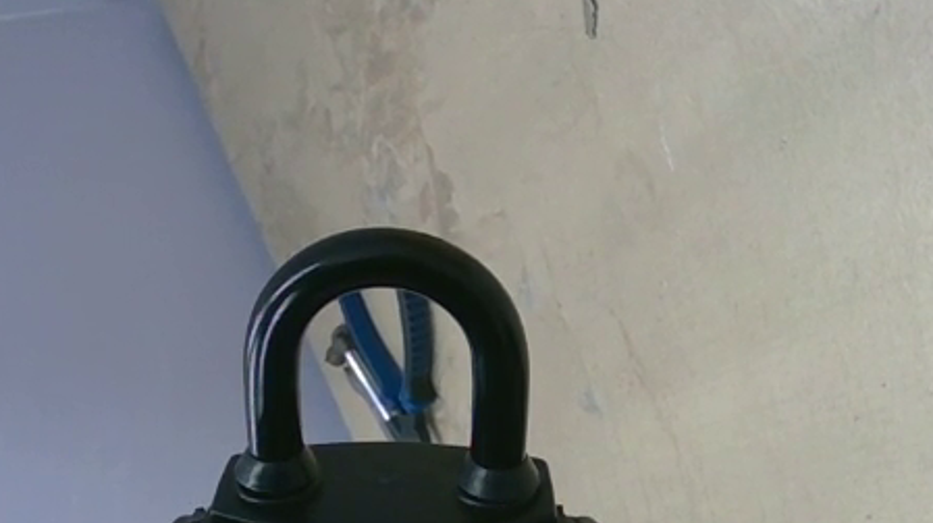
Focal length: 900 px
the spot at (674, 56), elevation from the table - 0 centimetres.
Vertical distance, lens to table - 29 centimetres.
